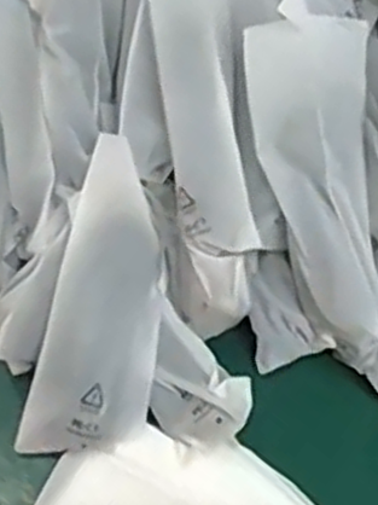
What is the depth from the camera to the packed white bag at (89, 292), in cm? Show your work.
Opposite edges: (123, 136), (42, 452)
Physical span parallel to the image plane ≈ 15.9 cm
Span in pixels = √((123 − 42)² + (452 − 136)²) = 326 px
Focal length ≈ 890 px
Depth = focal length × physical span ÷ span in pixels = 890 × 15.9 ÷ 326 = 43.4 cm
